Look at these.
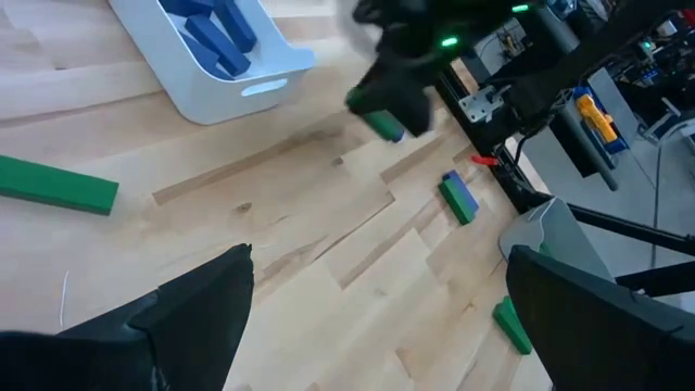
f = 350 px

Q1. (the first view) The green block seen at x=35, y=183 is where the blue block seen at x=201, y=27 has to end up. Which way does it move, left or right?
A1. left

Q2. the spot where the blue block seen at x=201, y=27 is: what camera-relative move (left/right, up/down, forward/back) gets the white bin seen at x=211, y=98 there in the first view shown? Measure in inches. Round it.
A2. left: 1, up: 4 and forward: 3

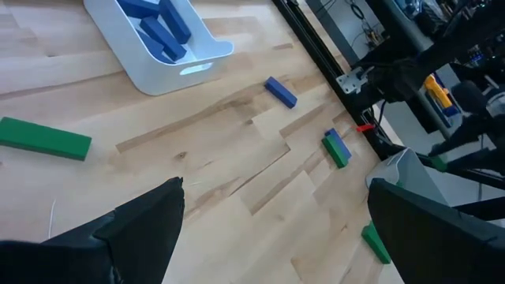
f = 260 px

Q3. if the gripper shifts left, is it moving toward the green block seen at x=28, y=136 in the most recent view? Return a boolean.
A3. true

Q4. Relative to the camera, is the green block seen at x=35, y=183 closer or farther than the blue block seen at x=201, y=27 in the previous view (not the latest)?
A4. closer

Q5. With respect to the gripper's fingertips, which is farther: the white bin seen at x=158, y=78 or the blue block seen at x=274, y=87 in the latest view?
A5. blue block

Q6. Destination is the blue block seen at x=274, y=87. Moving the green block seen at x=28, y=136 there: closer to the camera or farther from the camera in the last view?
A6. farther

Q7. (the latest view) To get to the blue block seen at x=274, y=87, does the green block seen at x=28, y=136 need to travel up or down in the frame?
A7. up

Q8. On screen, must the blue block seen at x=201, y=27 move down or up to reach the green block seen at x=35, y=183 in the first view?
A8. down

